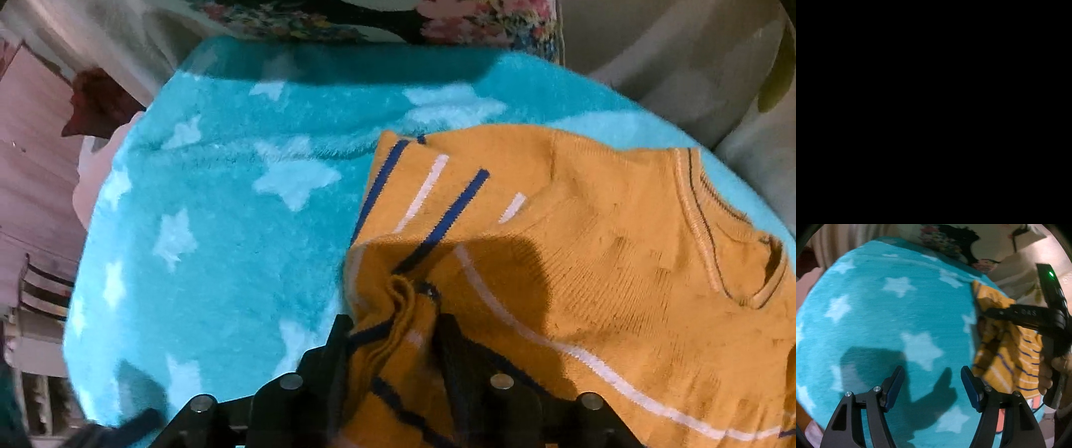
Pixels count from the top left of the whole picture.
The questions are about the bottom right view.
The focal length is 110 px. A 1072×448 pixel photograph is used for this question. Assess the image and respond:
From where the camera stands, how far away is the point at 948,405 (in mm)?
129

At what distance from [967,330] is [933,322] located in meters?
0.063

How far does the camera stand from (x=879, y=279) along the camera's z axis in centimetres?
15.0

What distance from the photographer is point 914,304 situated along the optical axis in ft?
0.517

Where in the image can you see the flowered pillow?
[946, 239]

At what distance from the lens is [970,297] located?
21.0cm

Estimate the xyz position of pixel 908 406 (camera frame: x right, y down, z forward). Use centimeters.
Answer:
(-3.1, 8.6, 11.2)

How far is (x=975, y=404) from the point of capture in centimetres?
6.8

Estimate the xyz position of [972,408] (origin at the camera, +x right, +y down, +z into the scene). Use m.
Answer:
(0.066, 0.113, 0.138)

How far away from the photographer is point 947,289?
0.631 feet

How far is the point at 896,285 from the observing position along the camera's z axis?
0.157 m

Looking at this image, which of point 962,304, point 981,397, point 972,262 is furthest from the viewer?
point 972,262

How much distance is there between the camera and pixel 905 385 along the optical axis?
0.120 metres

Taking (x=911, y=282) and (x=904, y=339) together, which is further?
(x=911, y=282)

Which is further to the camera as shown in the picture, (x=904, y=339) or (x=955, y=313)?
(x=955, y=313)

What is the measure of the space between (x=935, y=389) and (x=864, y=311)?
15.0 cm

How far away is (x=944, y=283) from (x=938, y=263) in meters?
0.076

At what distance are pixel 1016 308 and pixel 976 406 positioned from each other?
0.136 m
